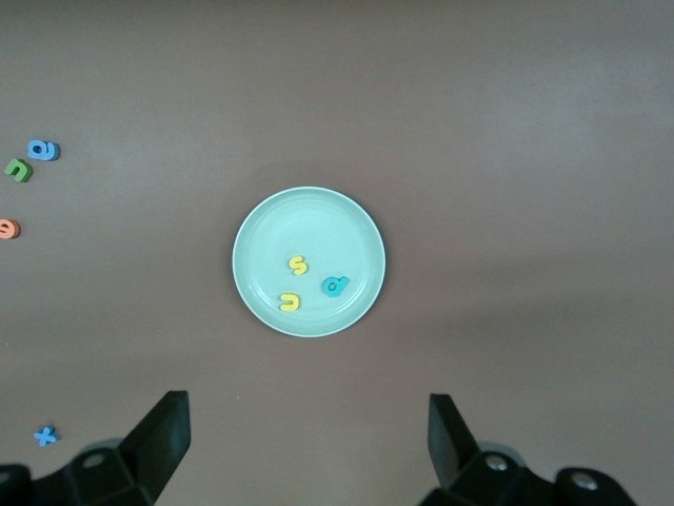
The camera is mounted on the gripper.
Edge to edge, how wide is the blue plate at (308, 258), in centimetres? 19.8
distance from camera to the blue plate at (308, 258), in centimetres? 55.0
